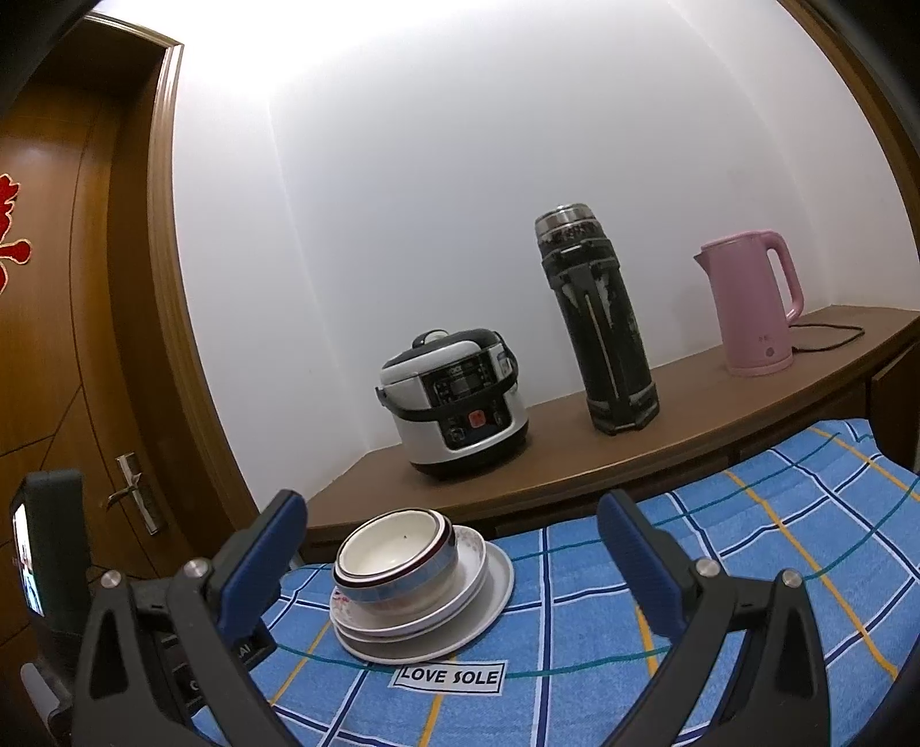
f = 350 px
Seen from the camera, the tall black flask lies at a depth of 42.3 centimeters.
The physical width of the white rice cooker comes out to 20.3 centimeters.
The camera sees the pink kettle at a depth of 41.0 centimeters.
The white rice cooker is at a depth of 49.0 centimeters.
